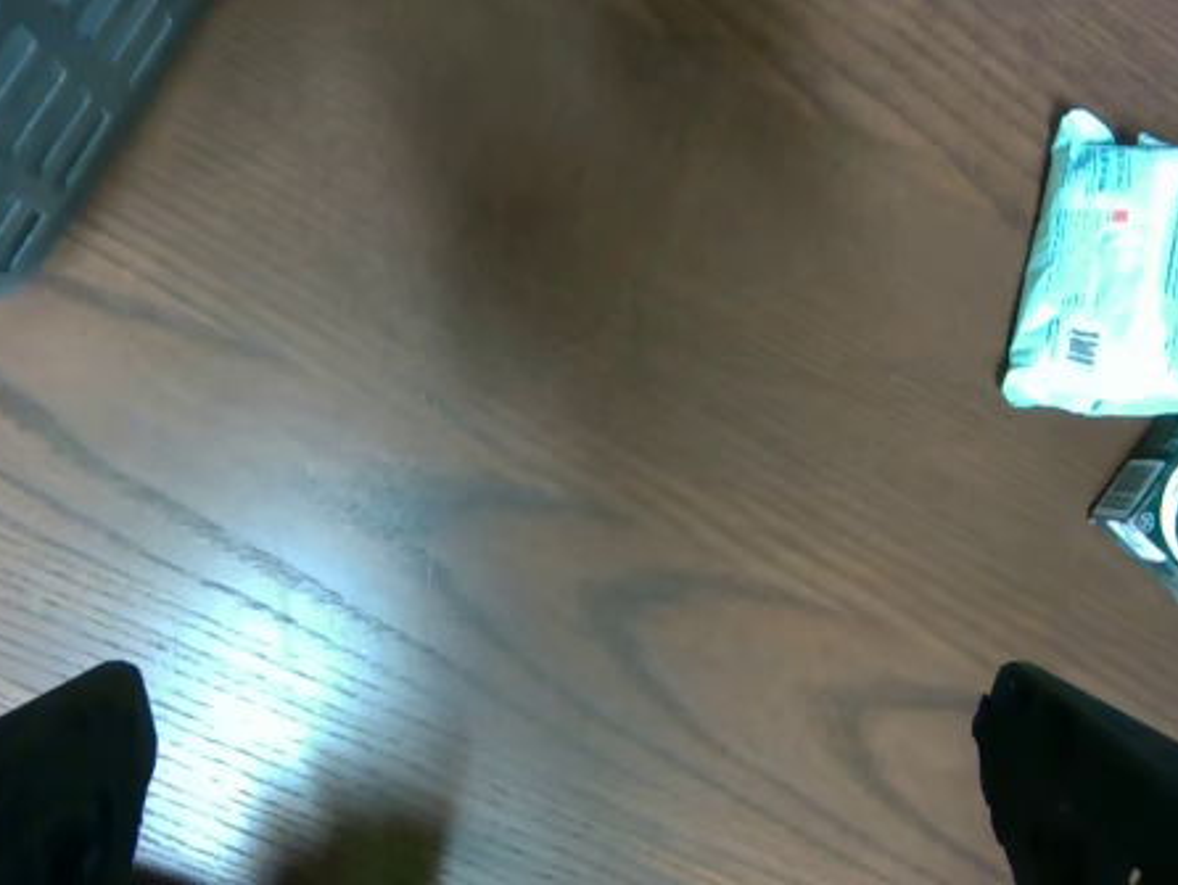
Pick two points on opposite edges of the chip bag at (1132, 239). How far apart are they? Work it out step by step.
Real size: about 11.1 cm
Edge pixels: (1098, 413), (1152, 141)
Size in the image = sqrt((1152 - 1098)^2 + (413 - 141)^2) = 277 px
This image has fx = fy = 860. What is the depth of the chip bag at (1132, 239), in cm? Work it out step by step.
Distance from the camera = focal length * real size / size in the image = 860 * 11.1 / 277 = 34.5 cm
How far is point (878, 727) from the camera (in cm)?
36.0
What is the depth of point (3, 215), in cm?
24.8
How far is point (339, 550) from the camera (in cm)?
32.7
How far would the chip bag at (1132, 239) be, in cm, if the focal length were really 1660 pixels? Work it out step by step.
Distance from the camera = focal length * real size / size in the image = 1660 * 11.1 / 277 = 66.5 cm
